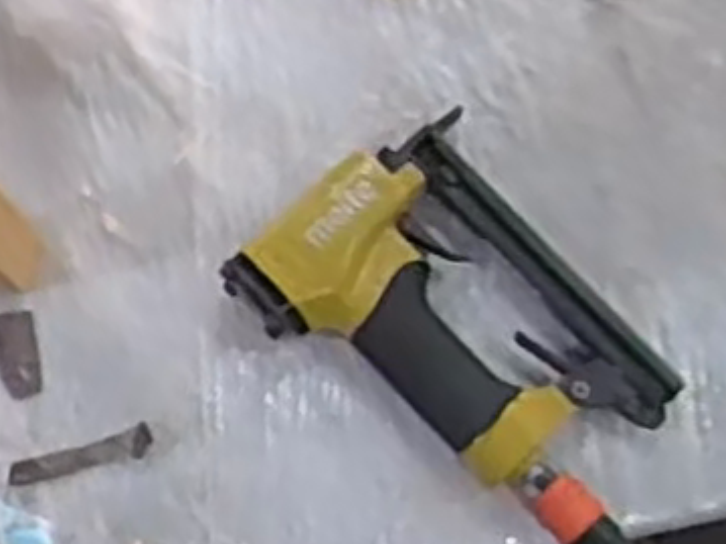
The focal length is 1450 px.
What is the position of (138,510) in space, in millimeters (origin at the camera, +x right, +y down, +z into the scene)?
(-111, 118, 710)

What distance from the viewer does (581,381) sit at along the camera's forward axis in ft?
2.315

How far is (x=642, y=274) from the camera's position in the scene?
73.2 centimetres

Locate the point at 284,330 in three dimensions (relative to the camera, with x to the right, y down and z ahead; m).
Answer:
(-0.039, 0.029, 0.711)

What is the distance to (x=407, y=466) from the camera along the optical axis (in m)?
0.708

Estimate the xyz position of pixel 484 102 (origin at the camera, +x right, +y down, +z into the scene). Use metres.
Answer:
(0.062, -0.087, 0.757)

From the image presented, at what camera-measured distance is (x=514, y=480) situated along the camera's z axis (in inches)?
27.41

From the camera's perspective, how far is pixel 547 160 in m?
0.743

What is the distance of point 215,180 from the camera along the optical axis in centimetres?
74.6

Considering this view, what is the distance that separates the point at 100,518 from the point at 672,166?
1.097 feet

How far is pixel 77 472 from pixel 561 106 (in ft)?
1.004

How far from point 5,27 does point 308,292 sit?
220mm

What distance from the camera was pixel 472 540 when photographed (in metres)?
0.704

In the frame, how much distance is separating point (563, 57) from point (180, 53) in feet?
0.644

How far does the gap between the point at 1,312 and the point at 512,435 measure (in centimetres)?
26.4

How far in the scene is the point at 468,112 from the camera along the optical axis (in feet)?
2.486

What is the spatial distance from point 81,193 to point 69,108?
0.150ft

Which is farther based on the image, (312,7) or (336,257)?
(312,7)

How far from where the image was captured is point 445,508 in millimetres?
698
